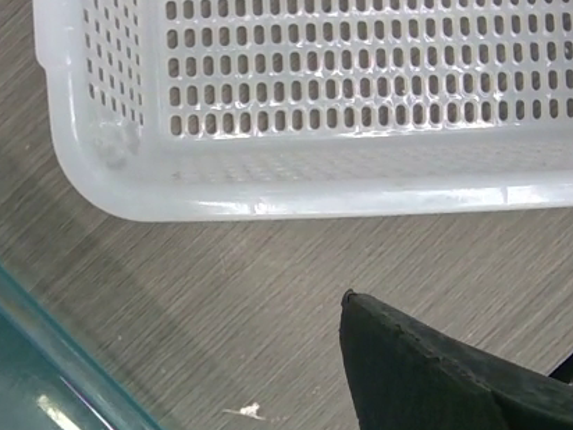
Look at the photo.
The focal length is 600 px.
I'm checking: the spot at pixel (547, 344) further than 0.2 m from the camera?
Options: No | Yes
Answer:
Yes
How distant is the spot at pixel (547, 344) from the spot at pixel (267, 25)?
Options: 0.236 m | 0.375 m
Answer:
0.236 m
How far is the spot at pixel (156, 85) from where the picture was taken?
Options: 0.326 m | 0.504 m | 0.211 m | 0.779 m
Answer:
0.326 m
